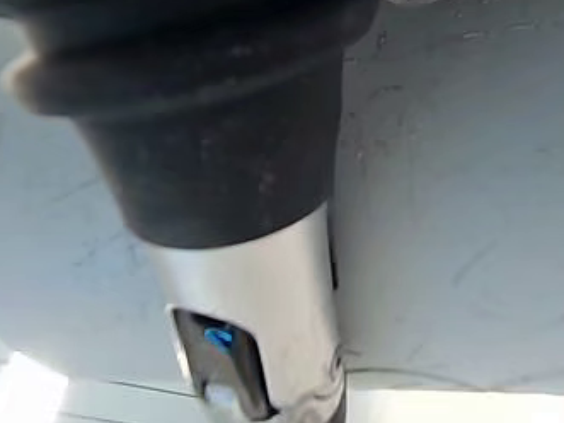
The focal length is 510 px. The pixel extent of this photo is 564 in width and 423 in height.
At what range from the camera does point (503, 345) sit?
0.078 meters

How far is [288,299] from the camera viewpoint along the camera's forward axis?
6.4 cm

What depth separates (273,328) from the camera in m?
0.065

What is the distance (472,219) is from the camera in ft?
0.234

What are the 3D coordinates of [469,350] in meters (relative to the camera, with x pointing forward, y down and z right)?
(0.080, 0.021, 0.029)

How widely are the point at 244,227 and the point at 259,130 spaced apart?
0.038 feet

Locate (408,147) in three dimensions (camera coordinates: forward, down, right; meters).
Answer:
(0.070, -0.009, 0.018)

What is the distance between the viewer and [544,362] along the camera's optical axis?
0.078 m

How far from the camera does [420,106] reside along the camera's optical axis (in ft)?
0.224

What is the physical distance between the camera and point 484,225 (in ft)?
0.234

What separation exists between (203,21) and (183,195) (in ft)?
0.058

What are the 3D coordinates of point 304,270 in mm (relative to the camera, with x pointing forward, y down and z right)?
(64, 7, 3)

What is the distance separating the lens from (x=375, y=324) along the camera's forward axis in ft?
0.263

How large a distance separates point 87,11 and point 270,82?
16mm

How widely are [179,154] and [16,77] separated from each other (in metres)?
0.017

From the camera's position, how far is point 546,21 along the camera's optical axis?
0.065 m

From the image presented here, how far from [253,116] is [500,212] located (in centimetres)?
4.0
